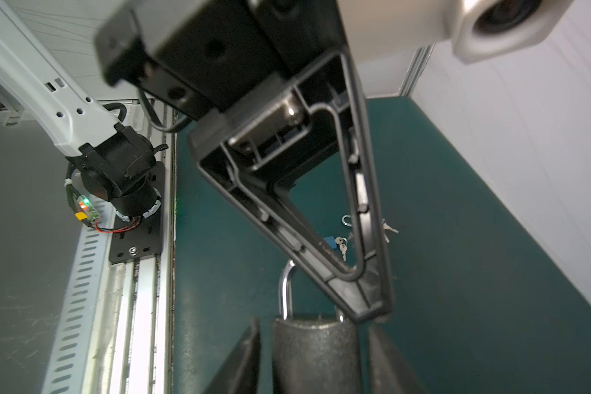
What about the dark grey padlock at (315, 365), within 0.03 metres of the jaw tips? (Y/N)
Y
